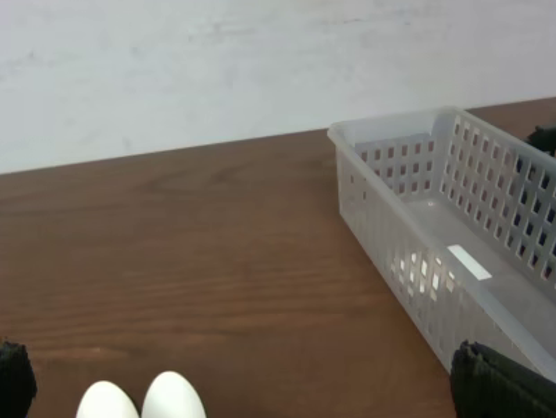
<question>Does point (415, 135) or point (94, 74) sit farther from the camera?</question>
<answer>Point (94, 74)</answer>
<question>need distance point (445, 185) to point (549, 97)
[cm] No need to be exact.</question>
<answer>Approximately 37 cm</answer>
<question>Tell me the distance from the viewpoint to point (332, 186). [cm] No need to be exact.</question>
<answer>Approximately 50 cm</answer>
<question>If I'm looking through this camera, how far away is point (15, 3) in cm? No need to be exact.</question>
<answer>Approximately 47 cm</answer>
